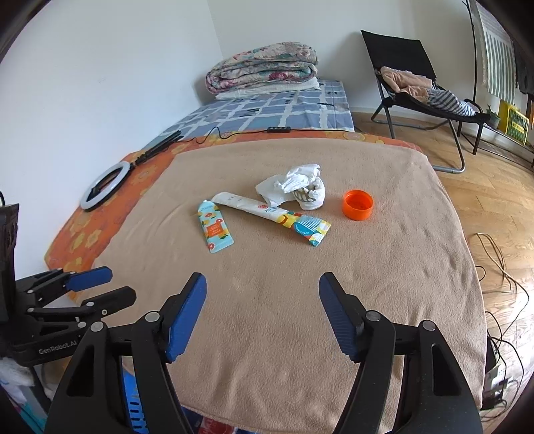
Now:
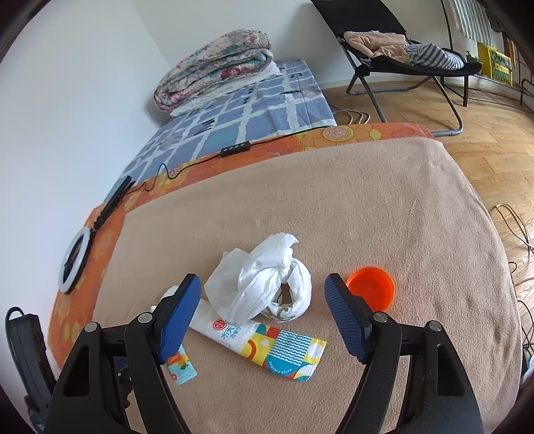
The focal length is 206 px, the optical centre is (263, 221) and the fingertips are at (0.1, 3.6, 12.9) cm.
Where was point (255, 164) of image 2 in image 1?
[293, 138]
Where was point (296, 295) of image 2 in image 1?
[316, 194]
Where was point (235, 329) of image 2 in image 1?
[274, 209]
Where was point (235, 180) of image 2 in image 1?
[279, 144]
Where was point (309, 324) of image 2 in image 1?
[320, 215]
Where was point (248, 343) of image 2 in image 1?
[282, 215]
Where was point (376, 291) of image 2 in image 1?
[361, 206]
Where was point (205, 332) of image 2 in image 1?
[250, 211]
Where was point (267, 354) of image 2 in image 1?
[294, 221]
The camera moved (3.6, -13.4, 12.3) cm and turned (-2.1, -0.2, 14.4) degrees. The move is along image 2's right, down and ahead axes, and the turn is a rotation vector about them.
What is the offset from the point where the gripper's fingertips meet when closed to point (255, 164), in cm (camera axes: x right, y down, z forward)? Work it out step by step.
Same point in image 1: (293, 138)
Lens distortion: too large to triangulate
Estimated depth ≈ 32.5 cm
Right of the camera ≈ -1.2 cm
Down from the camera ≈ -9.2 cm
Offset = (right, down, depth) - fingertips = (-1.2, -9.2, 32.5) - (0.1, 3.6, 12.9) = (-1.3, -12.8, 19.6) cm
Would closing now pinch that exact spot? no
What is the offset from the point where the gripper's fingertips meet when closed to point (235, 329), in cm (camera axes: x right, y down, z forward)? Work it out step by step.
Same point in image 1: (274, 209)
Lens distortion: too large to triangulate
Estimated depth ≈ 17.5 cm
Right of the camera ≈ -2.6 cm
Down from the camera ≈ 10.2 cm
Offset = (right, down, depth) - fingertips = (-2.6, 10.2, 17.5) - (0.1, 3.6, 12.9) = (-2.7, 6.6, 4.6) cm
Would closing now pinch that exact spot? no
